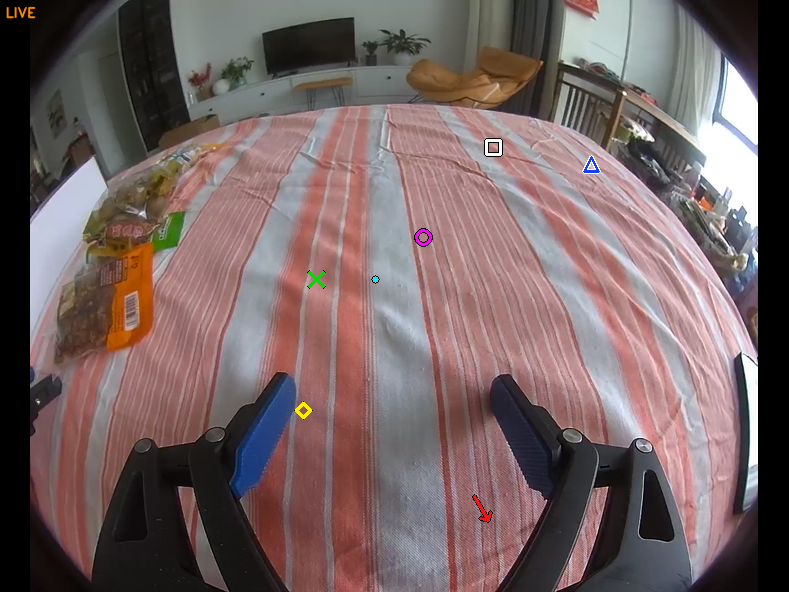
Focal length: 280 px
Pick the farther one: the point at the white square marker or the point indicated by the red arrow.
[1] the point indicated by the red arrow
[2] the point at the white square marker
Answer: 2
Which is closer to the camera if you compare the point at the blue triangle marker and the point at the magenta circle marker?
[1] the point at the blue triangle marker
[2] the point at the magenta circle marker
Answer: 2
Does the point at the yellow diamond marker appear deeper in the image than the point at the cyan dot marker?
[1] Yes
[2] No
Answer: 2
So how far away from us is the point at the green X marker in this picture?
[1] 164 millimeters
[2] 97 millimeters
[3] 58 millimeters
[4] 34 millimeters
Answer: 1
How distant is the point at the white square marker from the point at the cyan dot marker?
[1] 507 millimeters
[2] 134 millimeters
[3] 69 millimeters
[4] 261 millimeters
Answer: 4
